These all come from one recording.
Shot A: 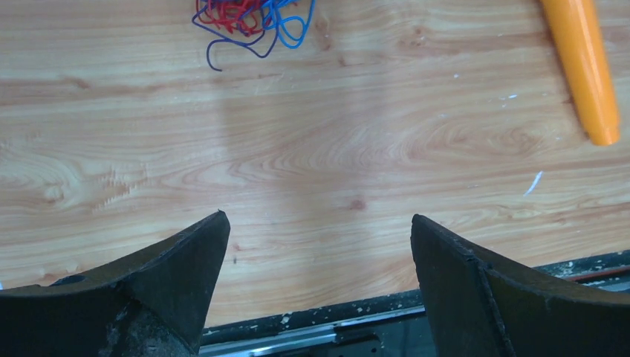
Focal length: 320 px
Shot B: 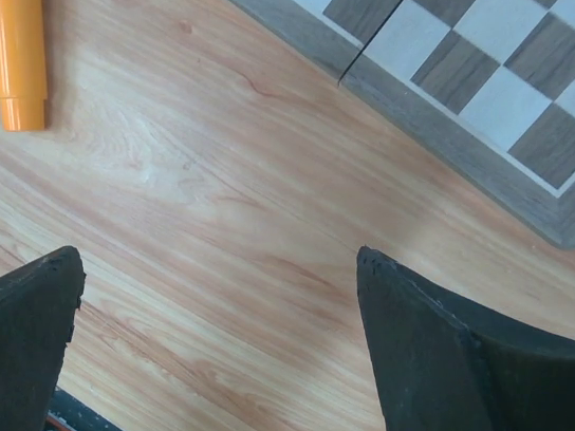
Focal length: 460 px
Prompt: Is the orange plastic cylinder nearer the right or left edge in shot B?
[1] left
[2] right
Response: 1

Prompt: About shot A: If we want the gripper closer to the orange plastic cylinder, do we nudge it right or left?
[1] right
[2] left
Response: 1

